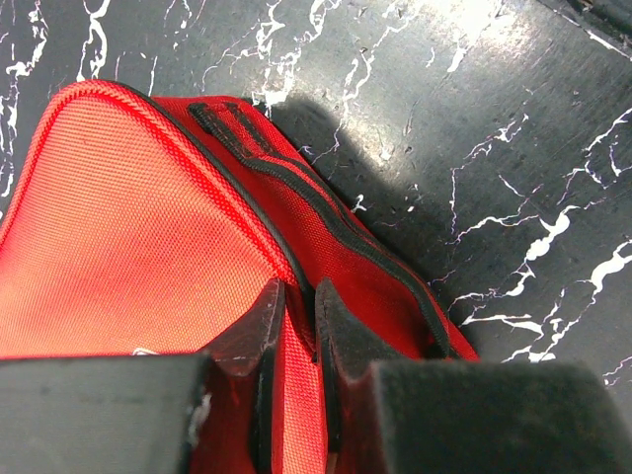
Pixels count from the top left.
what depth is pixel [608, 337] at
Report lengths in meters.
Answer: 0.210 meters
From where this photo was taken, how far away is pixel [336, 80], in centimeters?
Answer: 21.7 centimeters
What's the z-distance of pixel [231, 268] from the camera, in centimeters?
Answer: 15.0 centimeters
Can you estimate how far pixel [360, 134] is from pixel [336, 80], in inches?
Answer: 1.3 inches
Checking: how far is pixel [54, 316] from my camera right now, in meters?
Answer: 0.190 meters
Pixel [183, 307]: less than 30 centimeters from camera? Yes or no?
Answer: yes
